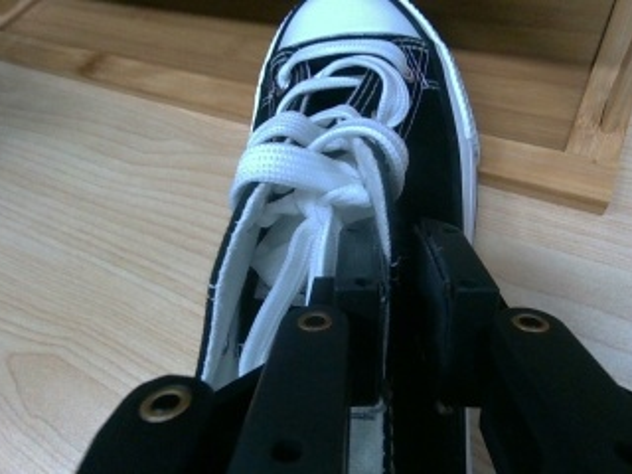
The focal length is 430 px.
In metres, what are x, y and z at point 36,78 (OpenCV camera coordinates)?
(-0.198, -0.113, 0.323)

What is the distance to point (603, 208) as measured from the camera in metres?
0.156

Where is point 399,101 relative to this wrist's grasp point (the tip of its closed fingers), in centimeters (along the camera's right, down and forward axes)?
(1.0, -5.3, 3.3)

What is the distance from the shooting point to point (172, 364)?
0.580 feet

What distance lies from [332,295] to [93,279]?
0.542 feet

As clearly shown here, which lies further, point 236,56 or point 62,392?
point 236,56

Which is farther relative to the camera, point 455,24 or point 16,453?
point 455,24

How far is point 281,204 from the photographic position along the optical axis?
4.81 inches

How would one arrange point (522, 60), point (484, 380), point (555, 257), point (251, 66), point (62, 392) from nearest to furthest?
point (484, 380) → point (555, 257) → point (62, 392) → point (522, 60) → point (251, 66)

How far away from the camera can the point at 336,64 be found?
159 mm

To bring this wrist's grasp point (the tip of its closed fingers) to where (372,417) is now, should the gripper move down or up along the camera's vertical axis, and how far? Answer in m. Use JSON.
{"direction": "down", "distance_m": 0.032}

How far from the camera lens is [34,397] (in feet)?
0.609

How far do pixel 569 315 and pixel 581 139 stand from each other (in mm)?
75

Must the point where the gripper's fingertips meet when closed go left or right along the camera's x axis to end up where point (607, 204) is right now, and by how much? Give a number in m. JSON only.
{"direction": "right", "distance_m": 0.092}

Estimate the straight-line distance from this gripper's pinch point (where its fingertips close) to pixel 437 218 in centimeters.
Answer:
2.7

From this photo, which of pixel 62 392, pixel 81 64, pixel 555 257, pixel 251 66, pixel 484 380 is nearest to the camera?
pixel 484 380

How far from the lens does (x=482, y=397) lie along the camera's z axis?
0.241 ft

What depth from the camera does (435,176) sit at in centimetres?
13.5

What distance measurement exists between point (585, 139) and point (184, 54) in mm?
240

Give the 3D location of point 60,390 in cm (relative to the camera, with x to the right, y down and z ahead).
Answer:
(-10.4, 6.3, 18.4)

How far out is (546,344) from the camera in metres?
0.064

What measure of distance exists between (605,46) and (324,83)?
143 millimetres

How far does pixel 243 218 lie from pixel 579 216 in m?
0.133

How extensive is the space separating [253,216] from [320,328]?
0.052m

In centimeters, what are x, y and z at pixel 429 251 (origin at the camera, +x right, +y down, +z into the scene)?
(2.4, 0.3, 8.8)

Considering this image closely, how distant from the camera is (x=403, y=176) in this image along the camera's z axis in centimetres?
12.3
